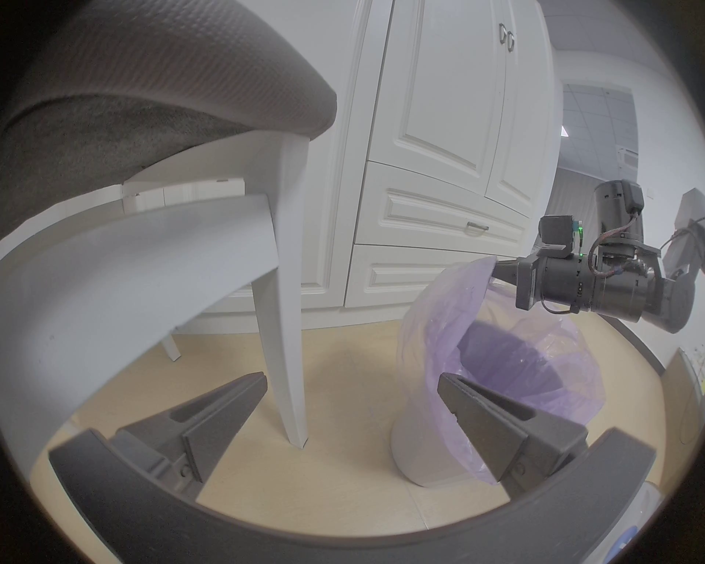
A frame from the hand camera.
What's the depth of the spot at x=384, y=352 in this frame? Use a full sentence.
The camera's distance to the spot at x=384, y=352 comes out to 50.5 centimetres.
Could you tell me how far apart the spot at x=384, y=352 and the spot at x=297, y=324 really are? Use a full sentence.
The vector from the spot at x=384, y=352 to the spot at x=297, y=324 has a length of 41.8 centimetres.
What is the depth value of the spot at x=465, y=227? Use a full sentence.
Along the camera's viewing axis, the spot at x=465, y=227 is 50.8 centimetres out.
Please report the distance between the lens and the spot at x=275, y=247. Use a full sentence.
Relative to the camera, the spot at x=275, y=247 sits at a depth of 9.6 centimetres.
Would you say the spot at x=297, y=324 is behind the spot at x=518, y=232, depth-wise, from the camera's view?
no
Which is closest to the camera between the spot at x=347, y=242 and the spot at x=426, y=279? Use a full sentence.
In the comparison between the spot at x=347, y=242 and the spot at x=426, y=279, the closer to the camera is the spot at x=347, y=242.
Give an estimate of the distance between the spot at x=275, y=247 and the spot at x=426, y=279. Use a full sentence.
As the crow flies, the spot at x=275, y=247 to the spot at x=426, y=279 is 54.4 centimetres.
